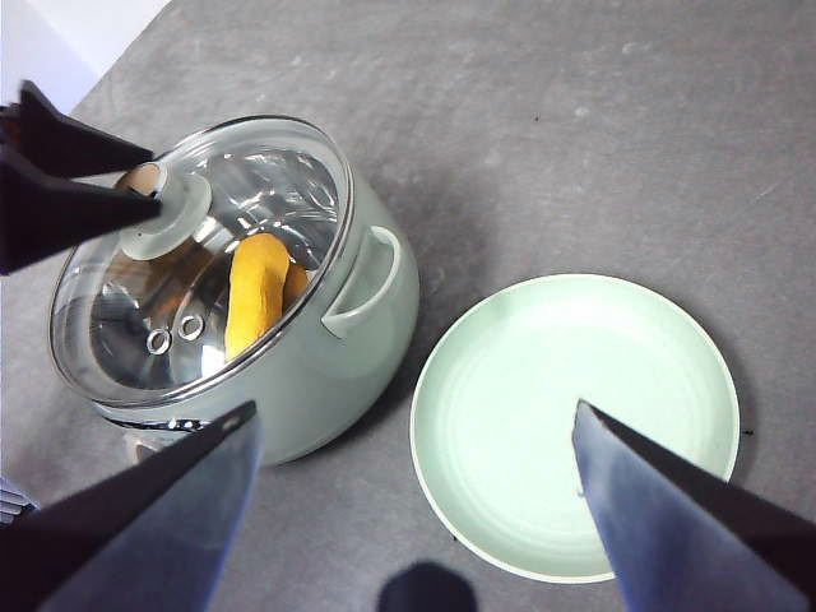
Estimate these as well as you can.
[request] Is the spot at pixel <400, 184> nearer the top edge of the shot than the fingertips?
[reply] Yes.
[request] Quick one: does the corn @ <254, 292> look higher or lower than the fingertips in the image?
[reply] The corn @ <254, 292> is higher in the image.
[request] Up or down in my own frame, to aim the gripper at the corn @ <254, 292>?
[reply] It's down.
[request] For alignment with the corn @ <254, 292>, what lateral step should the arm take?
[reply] Something like 122 millimetres to the left.
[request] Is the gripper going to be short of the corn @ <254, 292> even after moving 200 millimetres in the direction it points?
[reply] yes
